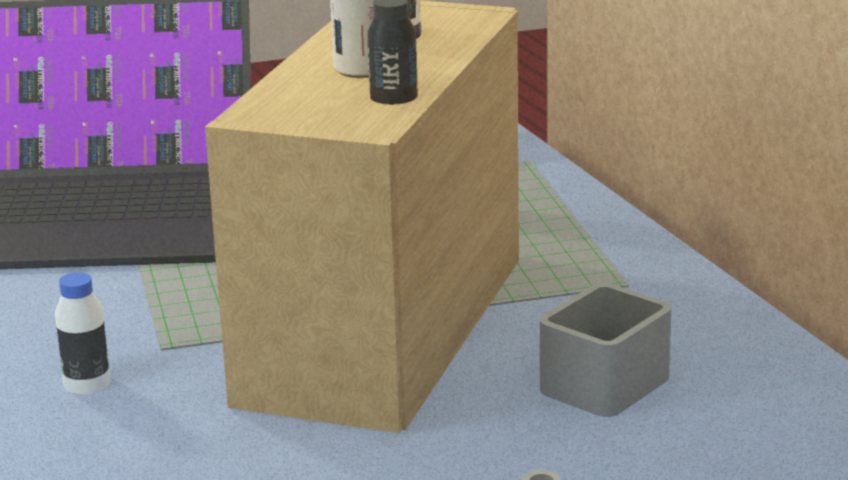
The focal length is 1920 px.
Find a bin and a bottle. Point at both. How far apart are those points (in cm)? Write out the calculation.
Bin: at (601, 363), depth ~ 171.7 cm
Bottle: at (392, 54), depth ~ 167.0 cm
Difference in the image plane ~ 33.0 cm
Depth difference = 171.7 - 167.0 = 4.7 cm
Straight-line distance = sqrt(difference in the image plane**2 + depth difference**2) = sqrt(33.0**2 + 4.7**2) = 33.3 cm
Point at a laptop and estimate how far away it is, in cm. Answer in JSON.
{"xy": [113, 127], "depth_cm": 226.0}
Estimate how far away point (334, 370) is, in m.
1.712
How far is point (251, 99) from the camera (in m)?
1.711
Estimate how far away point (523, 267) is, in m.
2.023
